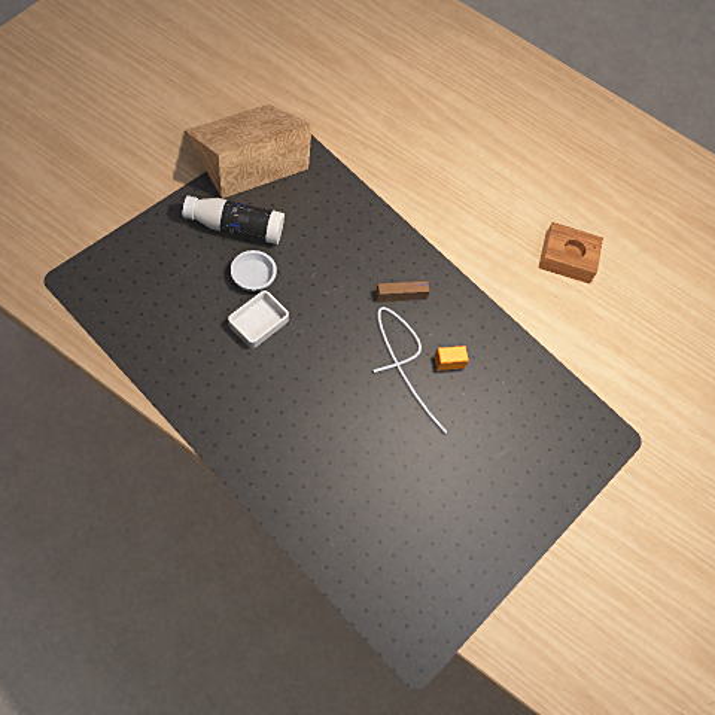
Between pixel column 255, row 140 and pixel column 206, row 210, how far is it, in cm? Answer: 11.4 cm
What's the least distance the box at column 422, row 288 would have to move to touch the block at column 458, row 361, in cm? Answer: 8.6 cm
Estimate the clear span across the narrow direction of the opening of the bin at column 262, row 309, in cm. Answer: 4.4 cm
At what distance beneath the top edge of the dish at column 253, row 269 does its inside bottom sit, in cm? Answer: 1.2 cm
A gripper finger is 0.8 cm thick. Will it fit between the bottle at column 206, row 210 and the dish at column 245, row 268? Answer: Yes
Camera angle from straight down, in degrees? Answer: 26 degrees
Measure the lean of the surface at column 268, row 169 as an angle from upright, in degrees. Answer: 0 degrees
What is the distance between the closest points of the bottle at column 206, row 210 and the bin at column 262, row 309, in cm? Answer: 7.6 cm
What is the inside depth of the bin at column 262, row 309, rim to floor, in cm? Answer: 1.5 cm
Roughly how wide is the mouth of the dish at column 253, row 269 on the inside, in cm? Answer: 5.3 cm
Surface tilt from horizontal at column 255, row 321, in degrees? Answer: 0 degrees
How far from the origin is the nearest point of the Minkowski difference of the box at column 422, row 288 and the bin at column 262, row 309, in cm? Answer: 12.4 cm
